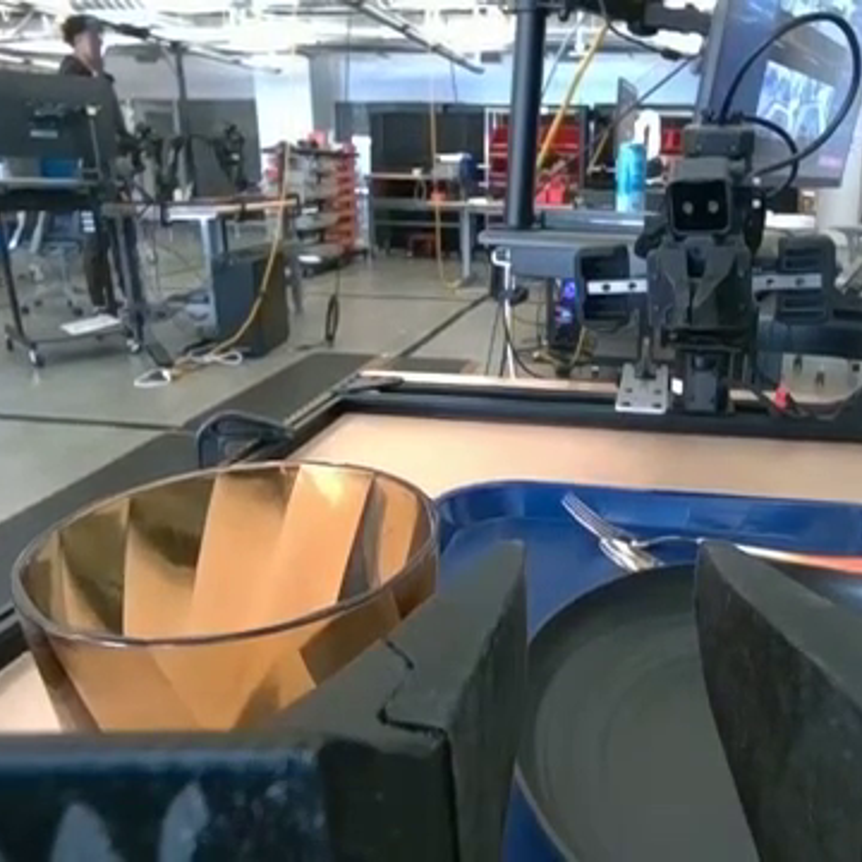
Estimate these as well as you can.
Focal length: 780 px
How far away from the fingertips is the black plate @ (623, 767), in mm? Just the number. 223
